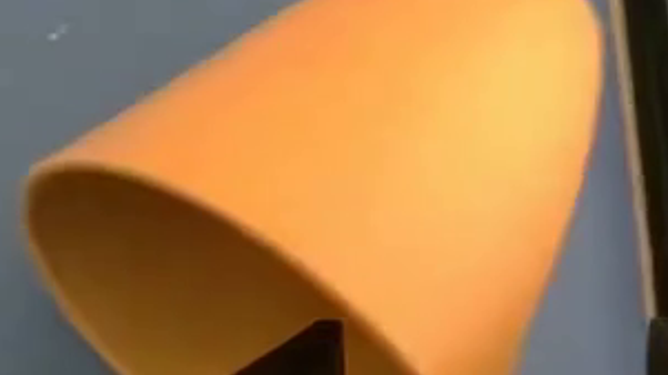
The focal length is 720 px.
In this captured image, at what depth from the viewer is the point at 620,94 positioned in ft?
0.719

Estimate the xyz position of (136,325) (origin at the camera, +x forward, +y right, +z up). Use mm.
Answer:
(129, -34, -24)

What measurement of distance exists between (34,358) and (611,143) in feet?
0.536

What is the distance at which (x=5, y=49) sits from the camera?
0.152m

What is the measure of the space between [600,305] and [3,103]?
150mm

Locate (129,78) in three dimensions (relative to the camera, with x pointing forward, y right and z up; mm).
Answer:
(160, -43, 23)

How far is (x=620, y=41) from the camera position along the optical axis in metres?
0.228

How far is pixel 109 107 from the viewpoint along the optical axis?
6.15 inches

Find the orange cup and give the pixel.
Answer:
(353, 200)

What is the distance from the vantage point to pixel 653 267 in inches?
7.82

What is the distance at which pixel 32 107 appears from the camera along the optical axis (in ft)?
0.493

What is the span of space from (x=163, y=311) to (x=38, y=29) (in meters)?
0.067

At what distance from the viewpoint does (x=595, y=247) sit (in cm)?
19.4

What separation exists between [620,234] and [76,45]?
14.8 cm

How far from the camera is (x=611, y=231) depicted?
198mm
